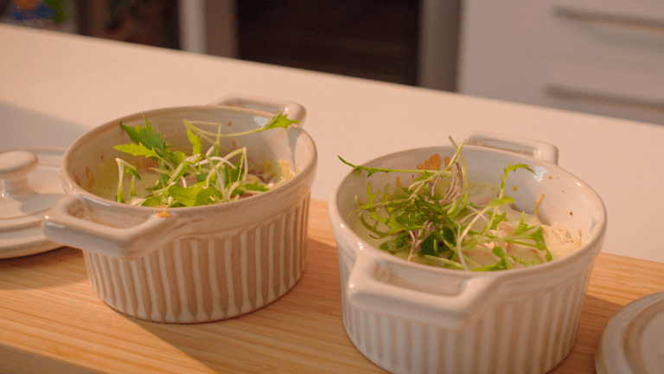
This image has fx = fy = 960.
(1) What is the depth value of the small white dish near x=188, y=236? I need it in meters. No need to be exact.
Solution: 0.39 m
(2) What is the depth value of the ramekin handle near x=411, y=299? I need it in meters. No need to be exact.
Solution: 0.33 m
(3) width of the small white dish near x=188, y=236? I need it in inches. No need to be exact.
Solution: 4 in
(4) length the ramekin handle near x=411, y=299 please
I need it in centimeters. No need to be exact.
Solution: 5 cm
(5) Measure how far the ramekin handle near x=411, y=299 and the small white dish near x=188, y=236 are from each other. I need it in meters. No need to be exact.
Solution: 0.11 m
